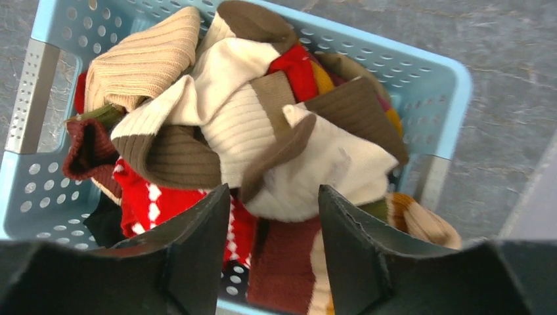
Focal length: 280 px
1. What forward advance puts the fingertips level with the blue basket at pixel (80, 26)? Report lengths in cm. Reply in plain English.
For the fingertips to be even with the blue basket at pixel (80, 26), the arm must advance 12.9cm.
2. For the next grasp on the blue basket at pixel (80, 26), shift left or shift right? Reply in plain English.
Compared with the jaws, the blue basket at pixel (80, 26) is off to the left.
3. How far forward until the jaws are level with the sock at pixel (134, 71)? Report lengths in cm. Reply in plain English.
Along the gripper's pointing direction, the sock at pixel (134, 71) lies ahead of the fingertips by 8.3cm.
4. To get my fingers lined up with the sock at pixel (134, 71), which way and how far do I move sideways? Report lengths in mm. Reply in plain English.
In the left-right direction, the sock at pixel (134, 71) is displaced from the claw by 94mm to the left.
